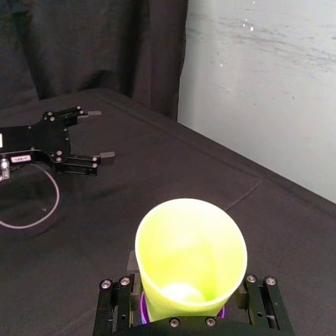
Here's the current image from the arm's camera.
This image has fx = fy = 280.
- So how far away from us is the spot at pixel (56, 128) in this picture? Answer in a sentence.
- The depth is 35.3cm.
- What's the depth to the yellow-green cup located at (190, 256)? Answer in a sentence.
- I'd estimate 17.9cm.
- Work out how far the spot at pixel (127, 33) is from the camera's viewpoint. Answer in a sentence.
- The depth is 76.9cm.
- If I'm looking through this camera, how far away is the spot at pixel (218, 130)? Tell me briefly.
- 93.0cm, roughly.
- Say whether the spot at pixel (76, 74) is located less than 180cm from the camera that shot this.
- yep
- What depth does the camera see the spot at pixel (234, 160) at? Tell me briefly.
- Depth: 53.4cm.
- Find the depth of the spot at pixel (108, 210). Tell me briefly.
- Around 41.5cm.
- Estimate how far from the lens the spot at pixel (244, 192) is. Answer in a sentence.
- It's roughly 45.9cm from the lens.
